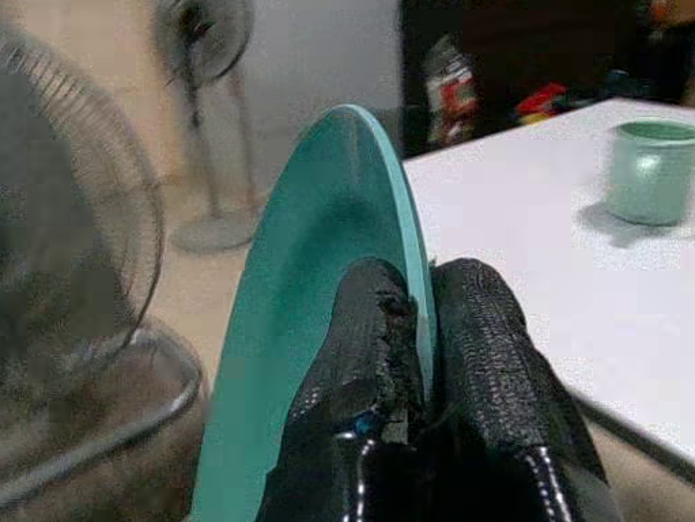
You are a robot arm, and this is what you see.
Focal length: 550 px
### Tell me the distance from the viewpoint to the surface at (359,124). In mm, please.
136 mm

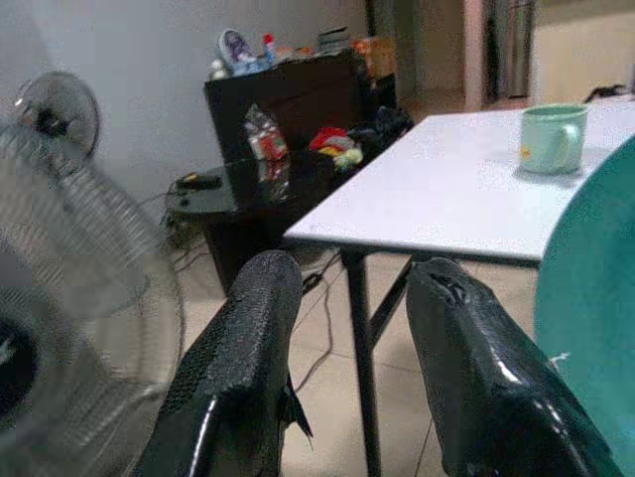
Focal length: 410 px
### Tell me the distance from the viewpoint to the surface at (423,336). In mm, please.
83 mm

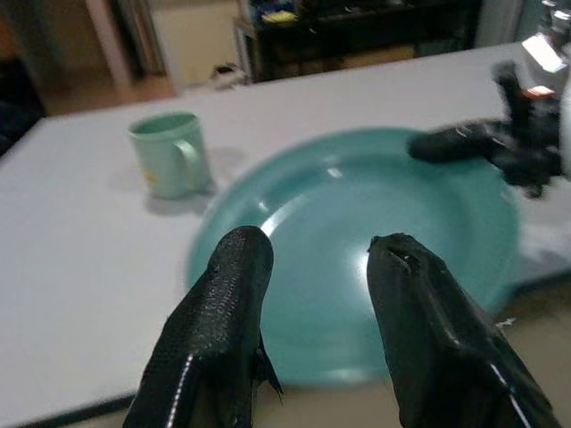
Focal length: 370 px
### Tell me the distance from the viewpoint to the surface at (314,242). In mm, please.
276 mm

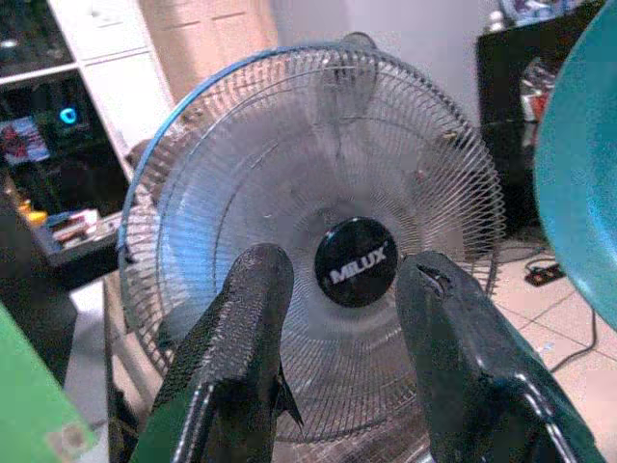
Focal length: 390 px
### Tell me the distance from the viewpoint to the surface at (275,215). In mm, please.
352 mm

